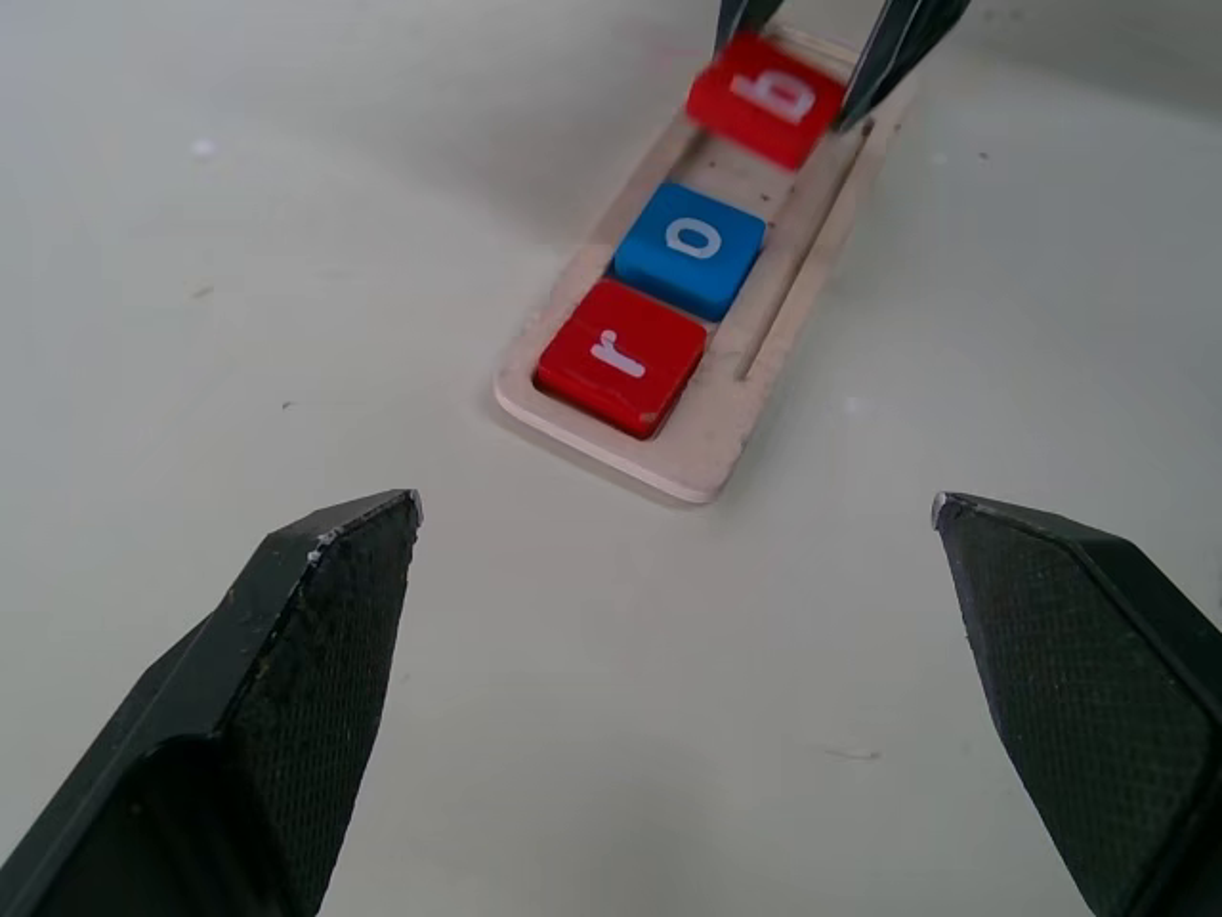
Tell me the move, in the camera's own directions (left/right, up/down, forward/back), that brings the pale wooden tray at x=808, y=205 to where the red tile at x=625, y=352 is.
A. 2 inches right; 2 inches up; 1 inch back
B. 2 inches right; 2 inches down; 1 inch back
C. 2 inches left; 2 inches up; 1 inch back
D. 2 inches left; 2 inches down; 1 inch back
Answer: D
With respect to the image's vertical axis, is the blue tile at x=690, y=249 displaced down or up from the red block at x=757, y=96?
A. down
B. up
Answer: A
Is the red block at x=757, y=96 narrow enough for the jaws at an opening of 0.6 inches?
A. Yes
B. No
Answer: B
